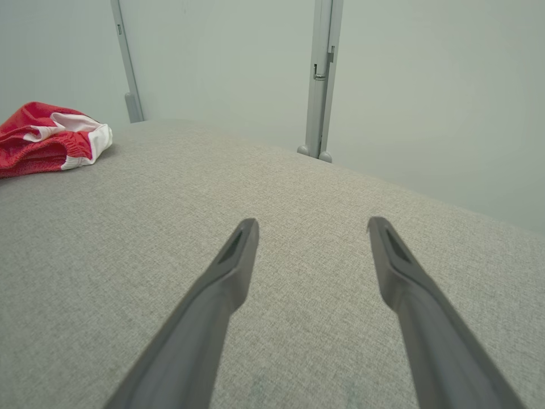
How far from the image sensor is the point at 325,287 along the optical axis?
7.52 inches

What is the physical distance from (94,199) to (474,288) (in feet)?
1.132

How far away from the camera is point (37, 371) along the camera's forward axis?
0.532ft

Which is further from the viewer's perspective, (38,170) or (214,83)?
(214,83)

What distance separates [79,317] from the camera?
186mm

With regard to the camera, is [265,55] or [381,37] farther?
[265,55]

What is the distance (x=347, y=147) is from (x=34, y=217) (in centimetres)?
60.4

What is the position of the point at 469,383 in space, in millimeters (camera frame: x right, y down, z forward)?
(39, 35, 50)

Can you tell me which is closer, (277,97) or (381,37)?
(381,37)

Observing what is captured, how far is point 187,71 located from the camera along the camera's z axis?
980mm

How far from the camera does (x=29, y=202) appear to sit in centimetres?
30.0

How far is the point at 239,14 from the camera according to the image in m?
0.746

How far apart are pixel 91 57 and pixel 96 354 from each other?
4.287ft

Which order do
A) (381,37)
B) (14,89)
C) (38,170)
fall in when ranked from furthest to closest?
(14,89), (381,37), (38,170)

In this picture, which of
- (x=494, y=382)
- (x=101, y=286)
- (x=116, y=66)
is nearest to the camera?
(x=494, y=382)

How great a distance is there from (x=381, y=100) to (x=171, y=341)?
0.641 m

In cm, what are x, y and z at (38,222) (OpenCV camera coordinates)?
(-21.0, 1.7, 26.9)

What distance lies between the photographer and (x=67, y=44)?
3.502ft

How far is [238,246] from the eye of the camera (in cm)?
9.1

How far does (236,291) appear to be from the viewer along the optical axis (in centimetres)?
8.2

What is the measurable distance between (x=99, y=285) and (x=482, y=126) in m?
0.612

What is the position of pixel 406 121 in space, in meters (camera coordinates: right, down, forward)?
(0.286, -0.178, 0.569)

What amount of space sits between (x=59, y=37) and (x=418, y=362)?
4.655 ft
